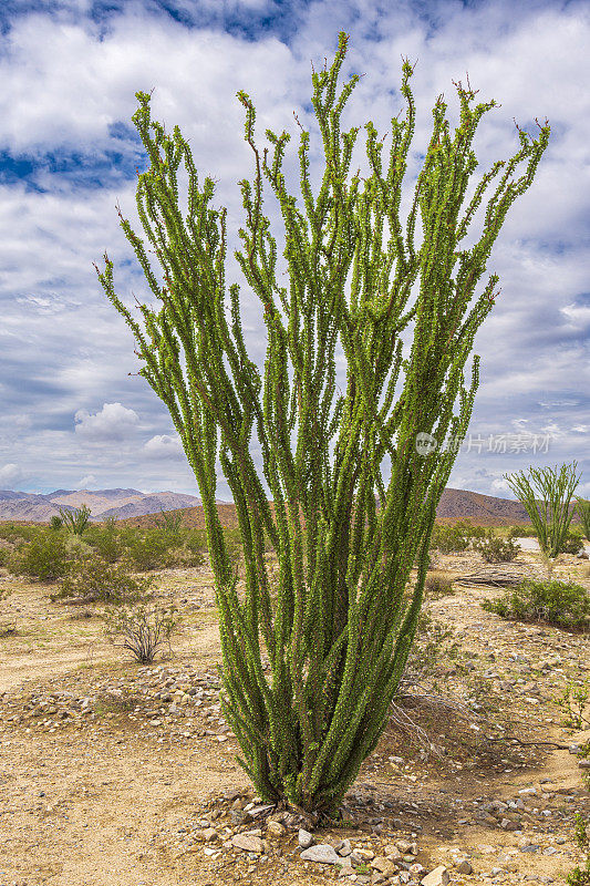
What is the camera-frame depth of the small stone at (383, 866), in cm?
287.9
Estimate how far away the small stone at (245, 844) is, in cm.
316.4
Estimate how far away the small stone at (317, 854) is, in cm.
298.2
